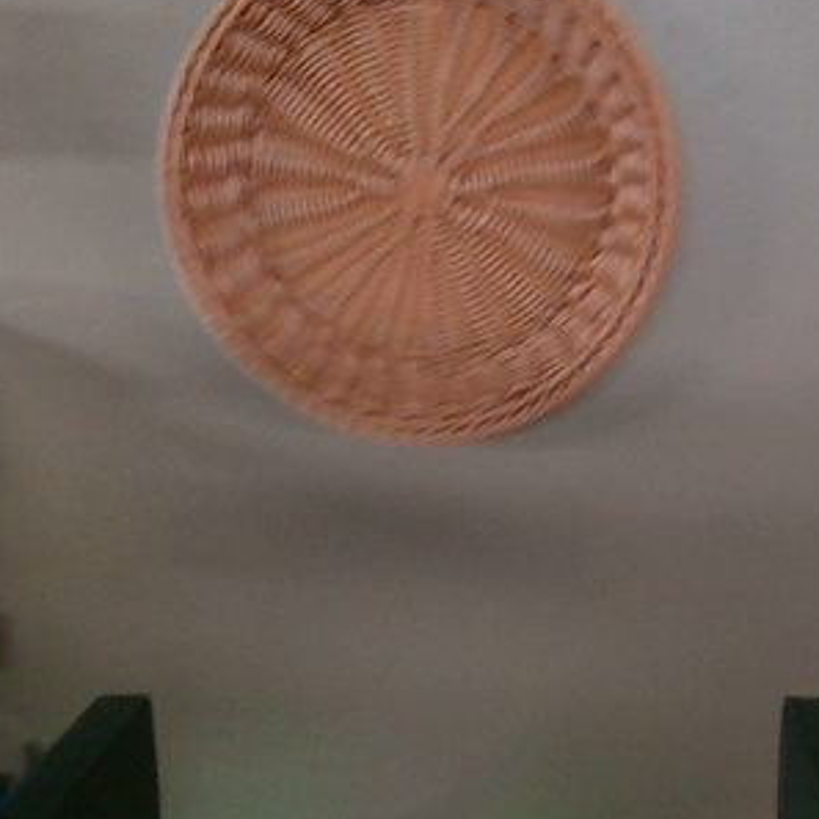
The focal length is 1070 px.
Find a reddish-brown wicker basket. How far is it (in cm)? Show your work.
Position in the image: (417, 210)
Edges: (158, 179), (679, 179)
Size in pixels = 679 - 158 = 521 px
True size: about 29.4 cm
Depth = focal length * true size / size in pixels = 1070 * 29.4 / 521 = 60.4 cm
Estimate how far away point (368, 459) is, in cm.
69.8
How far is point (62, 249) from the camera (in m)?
0.672
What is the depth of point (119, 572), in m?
0.722
